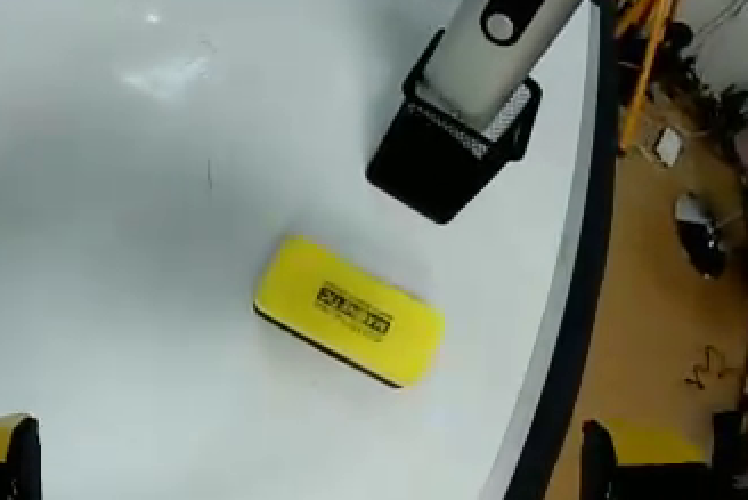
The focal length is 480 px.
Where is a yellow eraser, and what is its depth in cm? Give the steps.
Location: (327, 300)
Edges: (267, 268), (429, 357)
Size in pixels = √((429 - 267)² + (357 - 268)²) = 185 px
True size ≈ 10.9 cm
Distance from the camera = focal length × true size / size in pixels = 480 × 10.9 / 185 = 28.3 cm
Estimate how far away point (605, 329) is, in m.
1.24
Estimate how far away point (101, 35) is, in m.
0.36
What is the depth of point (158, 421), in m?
0.25
